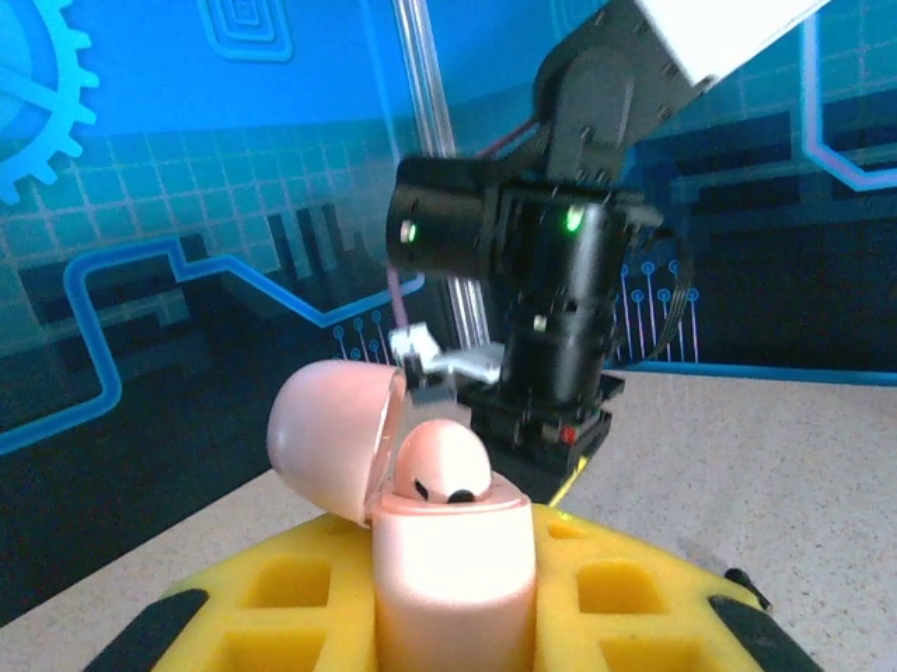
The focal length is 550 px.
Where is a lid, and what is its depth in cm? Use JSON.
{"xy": [334, 423], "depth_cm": 6.7}
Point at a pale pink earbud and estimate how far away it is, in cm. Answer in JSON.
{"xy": [443, 468], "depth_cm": 6.5}
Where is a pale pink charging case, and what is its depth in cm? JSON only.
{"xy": [453, 563], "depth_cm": 5.8}
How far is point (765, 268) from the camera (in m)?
0.651
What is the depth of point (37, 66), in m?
0.494
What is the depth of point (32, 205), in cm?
49.0
